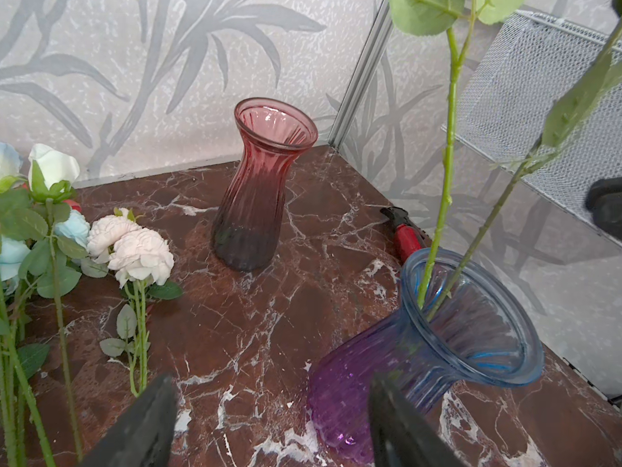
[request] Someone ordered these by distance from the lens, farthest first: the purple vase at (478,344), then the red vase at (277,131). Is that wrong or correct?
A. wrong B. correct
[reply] A
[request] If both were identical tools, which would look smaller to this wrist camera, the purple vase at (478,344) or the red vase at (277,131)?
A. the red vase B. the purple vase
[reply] A
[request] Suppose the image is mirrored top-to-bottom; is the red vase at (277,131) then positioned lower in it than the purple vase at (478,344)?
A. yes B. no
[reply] A
